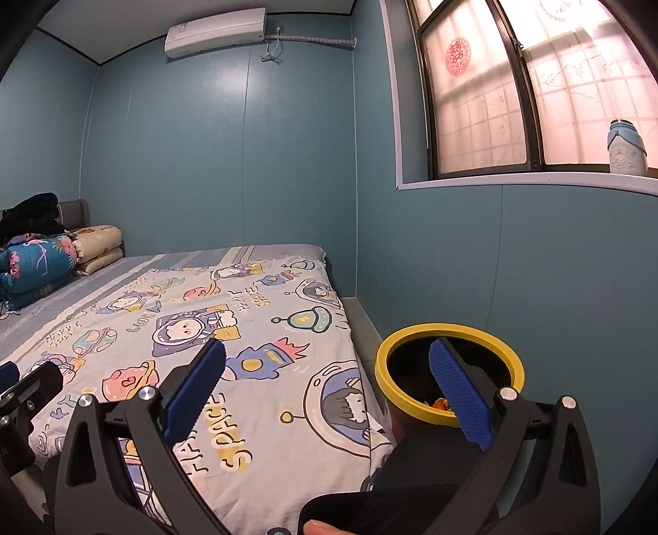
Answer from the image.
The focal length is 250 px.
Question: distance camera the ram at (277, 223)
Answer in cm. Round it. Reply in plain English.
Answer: I don't see any ram in this image.

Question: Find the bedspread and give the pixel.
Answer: (230, 329)

